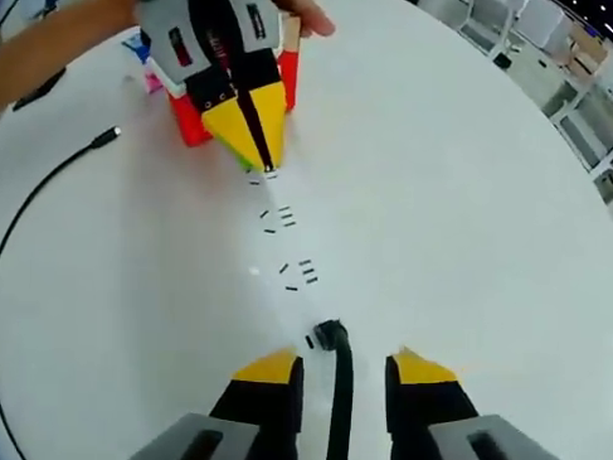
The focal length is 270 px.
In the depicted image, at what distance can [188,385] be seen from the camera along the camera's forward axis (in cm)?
13.3

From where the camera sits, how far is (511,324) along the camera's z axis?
0.533 feet

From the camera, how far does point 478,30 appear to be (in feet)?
4.223

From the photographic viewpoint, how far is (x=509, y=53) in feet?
3.569

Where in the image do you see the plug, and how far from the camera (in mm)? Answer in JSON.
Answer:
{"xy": [329, 335], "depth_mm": 147}

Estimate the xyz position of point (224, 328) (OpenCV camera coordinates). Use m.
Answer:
(-0.052, 0.060, 0.151)

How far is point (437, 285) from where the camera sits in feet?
0.572

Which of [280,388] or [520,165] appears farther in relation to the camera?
[520,165]

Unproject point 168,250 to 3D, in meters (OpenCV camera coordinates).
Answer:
(-0.098, 0.014, 0.169)

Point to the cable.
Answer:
(340,422)

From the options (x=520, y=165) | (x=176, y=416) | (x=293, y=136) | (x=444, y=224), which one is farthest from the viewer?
(x=520, y=165)

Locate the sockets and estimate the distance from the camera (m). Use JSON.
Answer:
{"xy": [278, 218], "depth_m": 0.187}

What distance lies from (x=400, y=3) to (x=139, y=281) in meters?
0.873

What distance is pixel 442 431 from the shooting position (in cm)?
4.5

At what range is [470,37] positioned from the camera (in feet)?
4.468

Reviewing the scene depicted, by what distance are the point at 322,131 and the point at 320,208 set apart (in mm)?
81

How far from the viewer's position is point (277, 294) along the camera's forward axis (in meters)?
0.164

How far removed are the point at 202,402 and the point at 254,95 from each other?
18.0cm

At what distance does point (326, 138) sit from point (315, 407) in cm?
20.9
